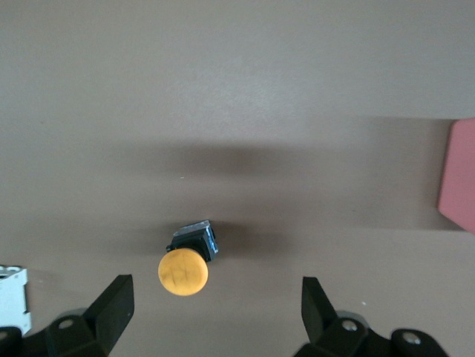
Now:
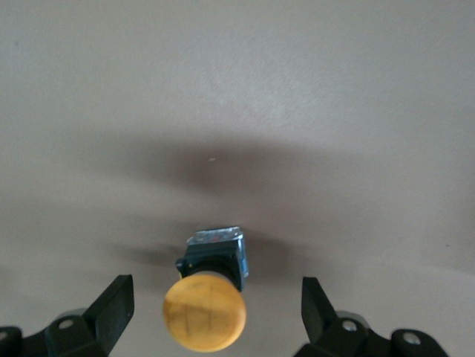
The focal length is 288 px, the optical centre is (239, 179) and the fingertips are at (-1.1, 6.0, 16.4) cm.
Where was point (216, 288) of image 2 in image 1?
[186, 255]
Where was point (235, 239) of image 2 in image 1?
[204, 228]
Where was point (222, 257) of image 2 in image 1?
[194, 240]
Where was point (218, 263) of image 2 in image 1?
[192, 244]
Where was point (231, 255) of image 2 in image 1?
[200, 238]
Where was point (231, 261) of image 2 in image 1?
[201, 242]
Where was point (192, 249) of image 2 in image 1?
[176, 238]
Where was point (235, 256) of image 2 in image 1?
[203, 238]
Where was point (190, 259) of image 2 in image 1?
[175, 244]
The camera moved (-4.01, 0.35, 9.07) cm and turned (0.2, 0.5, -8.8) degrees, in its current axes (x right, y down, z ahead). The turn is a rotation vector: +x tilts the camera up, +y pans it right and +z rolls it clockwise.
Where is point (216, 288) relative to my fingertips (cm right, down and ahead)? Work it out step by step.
Match in image 1: (186, 255)
Lens distortion: small
Without the rotation = (186, 255) rotated by (-0.2, -0.5, 8.8) degrees = (172, 247)
Disparity in x = 172 - 216 = -44 px
Pixels from centre = 172 - 239 = -67 px
Depth = (focal length * move right - pixels from centre * move ahead) / disparity = (288 * (-4.01) - (-67) * 9.07) / (-44) = (-1154.88 - (-607.69)) / (-44) = -547.19 / (-44) = 12.4 cm
Right of the camera = (x - centre x) * depth / focal length = (216 - 239) * 12.4 / 288 = -1.0 cm
Down from the camera = (y - centre y) * depth / focal length = (288 - 179) * 12.4 / 288 = 4.7 cm
From the fingertips = (right, down, depth) - fingertips = (-1.0, 4.7, 12.4) - (-1.1, 6.0, 16.4) = (0.1, -1.3, -4.0) cm
Between the fingers? maybe
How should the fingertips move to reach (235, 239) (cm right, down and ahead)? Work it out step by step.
Match in image 1: (204, 228)
Lens distortion: small
Without the rotation = (204, 228) rotated by (-0.2, -0.5, 8.8) degrees = (194, 223)
Disparity in x = 194 - 235 = -41 px
Pixels from centre = 194 - 239 = -45 px
Depth = (focal length * move right - pixels from centre * move ahead) / disparity = (288 * (-4.01) - (-45) * 9.07) / (-41) = (-1154.88 - (-408.15)) / (-41) = -746.73 / (-41) = 18.2 cm
Right of the camera = (x - centre x) * depth / focal length = (235 - 239) * 18.2 / 288 = -0.3 cm
Down from the camera = (y - centre y) * depth / focal length = (239 - 179) * 18.2 / 288 = 3.8 cm
From the fingertips = (right, down, depth) - fingertips = (-0.3, 3.8, 18.2) - (-1.1, 6.0, 16.4) = (0.8, -2.2, 1.8) cm
Between the fingers? no
